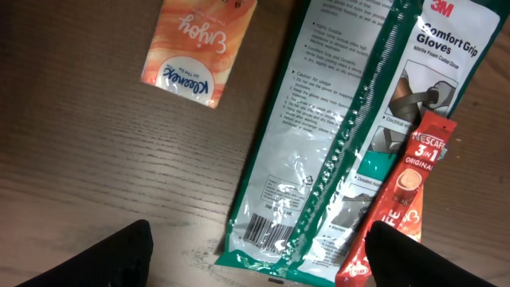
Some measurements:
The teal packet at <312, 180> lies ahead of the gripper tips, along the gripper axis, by 97 millimeters.
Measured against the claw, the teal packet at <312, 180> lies right.
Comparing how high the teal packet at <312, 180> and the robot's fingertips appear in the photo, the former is higher.
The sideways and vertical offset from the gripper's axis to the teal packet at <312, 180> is 44 millimeters right and 41 millimeters down.
